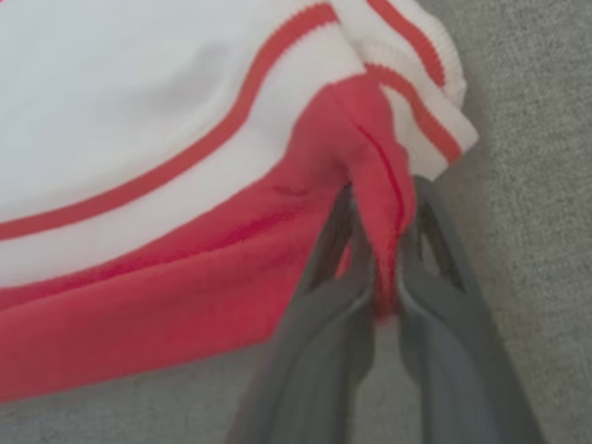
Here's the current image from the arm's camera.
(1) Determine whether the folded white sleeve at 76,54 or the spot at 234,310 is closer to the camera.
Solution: The spot at 234,310 is closer.
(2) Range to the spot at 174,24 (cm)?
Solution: Around 15.6 cm.
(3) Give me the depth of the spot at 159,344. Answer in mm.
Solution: Around 148 mm.
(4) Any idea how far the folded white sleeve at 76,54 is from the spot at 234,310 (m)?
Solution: roughly 0.082 m
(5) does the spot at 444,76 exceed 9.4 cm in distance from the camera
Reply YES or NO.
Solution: YES
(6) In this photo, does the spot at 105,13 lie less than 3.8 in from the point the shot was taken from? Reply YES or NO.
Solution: NO
